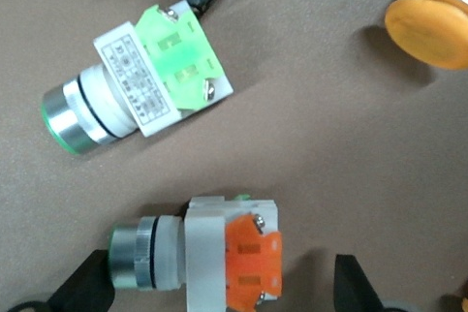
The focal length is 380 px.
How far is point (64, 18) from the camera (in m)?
0.148
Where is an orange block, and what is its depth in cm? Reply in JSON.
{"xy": [197, 257], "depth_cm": 13.0}
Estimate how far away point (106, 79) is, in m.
0.126
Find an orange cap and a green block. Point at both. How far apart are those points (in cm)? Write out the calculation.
Orange cap: at (453, 9), depth ≈ 12.4 cm
Green block: at (177, 57), depth ≈ 12.3 cm
Difference across the image ≈ 9.3 cm
Depth difference = 12.4 − 12.3 = 0.1 cm
Total distance = √(difference across the image² + depth difference²) = √(9.3² + 0.1²) = 9.3 cm
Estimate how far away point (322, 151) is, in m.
0.159
